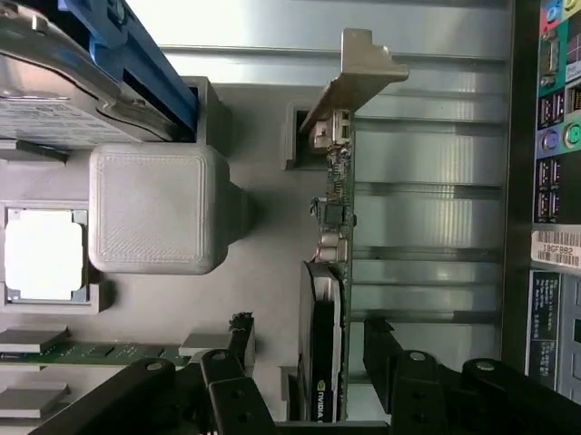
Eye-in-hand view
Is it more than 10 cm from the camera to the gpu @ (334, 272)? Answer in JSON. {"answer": true}
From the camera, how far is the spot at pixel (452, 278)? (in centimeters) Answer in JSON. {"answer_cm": 22.3}
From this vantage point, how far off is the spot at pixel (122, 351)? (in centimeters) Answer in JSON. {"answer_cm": 20.4}
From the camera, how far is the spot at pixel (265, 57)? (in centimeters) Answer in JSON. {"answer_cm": 22.0}
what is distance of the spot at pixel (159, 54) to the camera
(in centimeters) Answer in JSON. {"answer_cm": 12.3}
